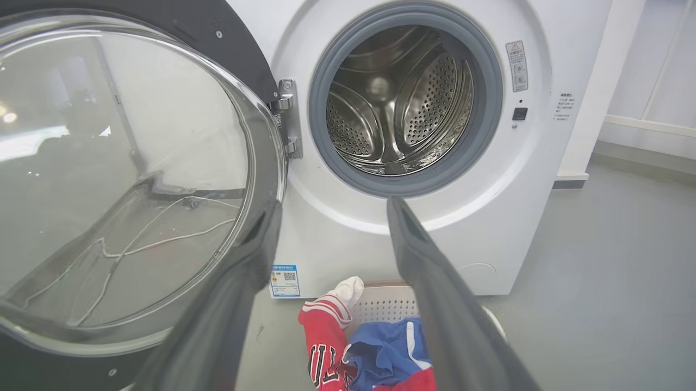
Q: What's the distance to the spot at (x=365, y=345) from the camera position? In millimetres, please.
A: 452 millimetres.
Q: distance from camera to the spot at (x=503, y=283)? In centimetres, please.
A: 64.7 centimetres.
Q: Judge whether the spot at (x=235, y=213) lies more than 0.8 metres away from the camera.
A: No.
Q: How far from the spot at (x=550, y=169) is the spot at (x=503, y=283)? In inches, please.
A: 12.3 inches.
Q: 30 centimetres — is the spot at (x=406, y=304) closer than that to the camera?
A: No.
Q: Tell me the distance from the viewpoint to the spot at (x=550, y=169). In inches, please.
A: 19.5 inches.
